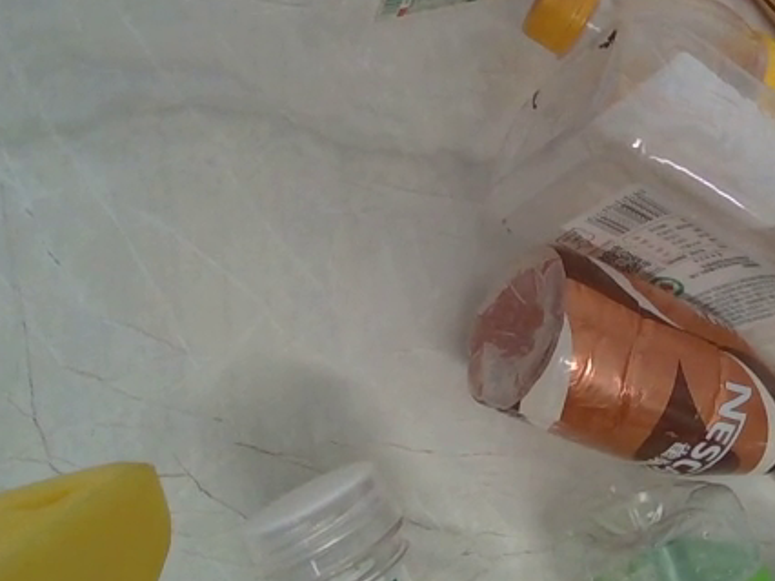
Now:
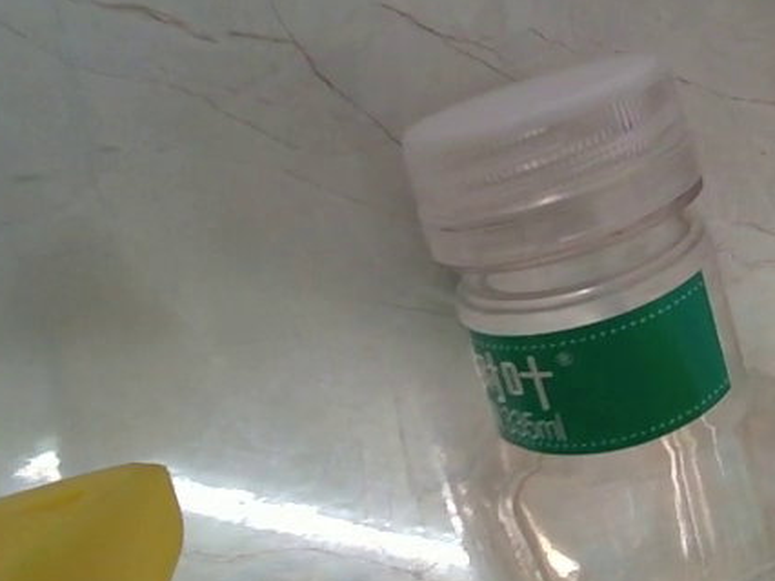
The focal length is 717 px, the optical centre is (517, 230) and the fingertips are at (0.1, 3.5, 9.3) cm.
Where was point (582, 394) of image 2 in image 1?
out of view
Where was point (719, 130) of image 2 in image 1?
[455, 476]
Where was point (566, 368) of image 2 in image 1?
out of view
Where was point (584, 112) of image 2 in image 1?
[323, 508]
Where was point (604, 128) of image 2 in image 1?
[336, 511]
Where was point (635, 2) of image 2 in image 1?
[390, 413]
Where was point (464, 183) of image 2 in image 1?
[269, 551]
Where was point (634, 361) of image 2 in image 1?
out of view
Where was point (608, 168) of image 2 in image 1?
[338, 532]
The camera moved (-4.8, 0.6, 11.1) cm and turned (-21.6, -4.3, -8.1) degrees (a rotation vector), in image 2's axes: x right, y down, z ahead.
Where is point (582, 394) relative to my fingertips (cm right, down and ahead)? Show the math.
Same point in image 1: out of view, so can't triangulate
Estimated depth ≈ 9.3 cm
Right of the camera = (x − centre x) × depth ÷ focal length = (582 − 517) × 9.3 ÷ 717 = 0.8 cm
Down from the camera = (y − centre y) × depth ÷ focal length = (394 − 230) × 9.3 ÷ 717 = 2.1 cm
From the fingertips = (right, down, depth) − fingertips = (0.8, 2.1, 9.3) − (0.1, 3.5, 9.3) = (0.7, -1.4, 0.0) cm
Between the fingers? maybe
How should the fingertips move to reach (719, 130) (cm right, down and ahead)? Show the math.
Same point in image 1: (455, 476)
Lens distortion: small
Without the rotation = (455, 476) rotated by (21.6, 4.3, 8.1) degrees = (498, 190)
Disparity in x = 498 − 719 = -221 px
Pixels from centre = 498 − 517 = -19 px
Depth = (focal length × move right − pixels from centre × move ahead) ÷ disparity = (717 × (-4.8) − (-19) × 11.1) ÷ (-221) = (-3441.6 − (-210.9)) ÷ (-221) = -3230.7 ÷ (-221) = 14.6 cm
Right of the camera = (x − centre x) × depth ÷ focal length = (719 − 517) × 14.6 ÷ 717 = 4.1 cm
Down from the camera = (y − centre y) × depth ÷ focal length = (130 − 230) × 14.6 ÷ 717 = -2.0 cm
From the fingertips = (right, down, depth) − fingertips = (4.1, -2.0, 14.6) − (0.1, 3.5, 9.3) = (4.0, -5.5, 5.3) cm
Between the fingers? no
